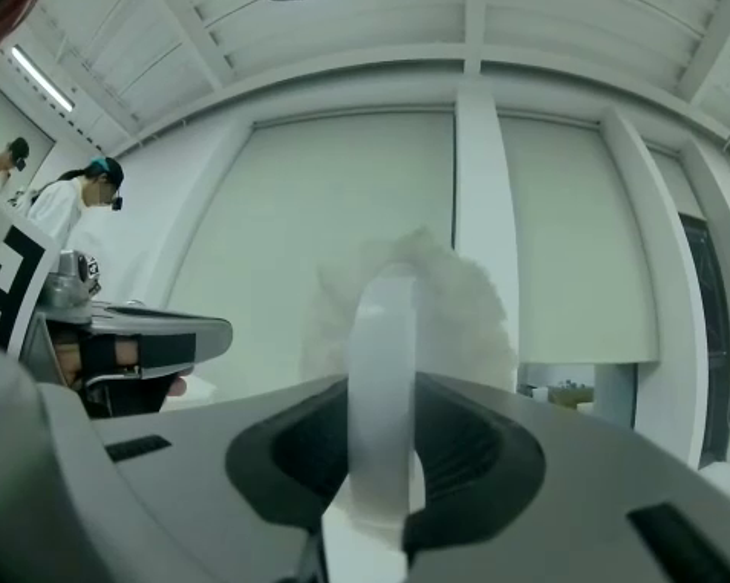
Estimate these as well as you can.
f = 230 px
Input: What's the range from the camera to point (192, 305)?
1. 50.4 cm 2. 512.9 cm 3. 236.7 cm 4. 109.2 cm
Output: 4
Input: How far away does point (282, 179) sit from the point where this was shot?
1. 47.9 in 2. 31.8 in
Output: 1
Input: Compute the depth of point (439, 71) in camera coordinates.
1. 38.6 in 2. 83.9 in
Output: 1
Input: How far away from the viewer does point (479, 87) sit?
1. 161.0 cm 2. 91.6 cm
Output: 2
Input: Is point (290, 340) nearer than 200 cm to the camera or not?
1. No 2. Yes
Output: 2
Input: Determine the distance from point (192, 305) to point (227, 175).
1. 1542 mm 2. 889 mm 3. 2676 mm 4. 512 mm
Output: 2
